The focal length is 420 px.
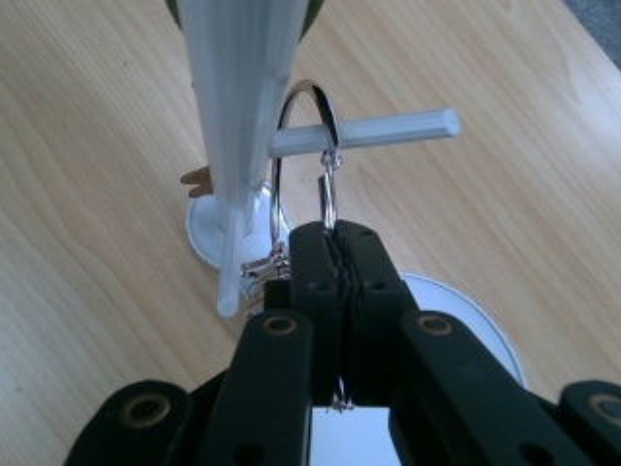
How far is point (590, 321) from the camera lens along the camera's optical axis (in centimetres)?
28.2

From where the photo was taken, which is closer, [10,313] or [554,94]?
[10,313]

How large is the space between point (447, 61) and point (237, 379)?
0.971 ft

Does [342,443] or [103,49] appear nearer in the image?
[342,443]

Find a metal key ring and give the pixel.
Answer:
(317, 96)

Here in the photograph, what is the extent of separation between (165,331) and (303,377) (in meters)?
0.20

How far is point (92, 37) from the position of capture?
0.26m

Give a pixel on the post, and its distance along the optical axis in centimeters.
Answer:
(237, 88), 8.5 centimeters

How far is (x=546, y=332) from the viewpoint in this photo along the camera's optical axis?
276mm

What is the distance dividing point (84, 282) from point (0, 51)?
15.6 cm

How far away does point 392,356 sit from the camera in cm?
8.1

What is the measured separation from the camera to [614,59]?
1.04 m

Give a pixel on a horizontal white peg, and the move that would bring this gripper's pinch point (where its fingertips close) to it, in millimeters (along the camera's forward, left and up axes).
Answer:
(389, 127), offset (-3, -16, 36)

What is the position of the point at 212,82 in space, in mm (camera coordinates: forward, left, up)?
(84, 20, 30)

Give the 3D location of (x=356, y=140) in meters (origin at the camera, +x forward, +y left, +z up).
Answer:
(0.110, -0.012, 0.024)

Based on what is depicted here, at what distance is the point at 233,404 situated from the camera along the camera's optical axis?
0.06 m

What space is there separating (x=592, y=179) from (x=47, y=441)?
1.242 feet

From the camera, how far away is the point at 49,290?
0.766ft

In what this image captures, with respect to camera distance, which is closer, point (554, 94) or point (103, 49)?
point (103, 49)

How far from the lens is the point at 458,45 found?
301 millimetres
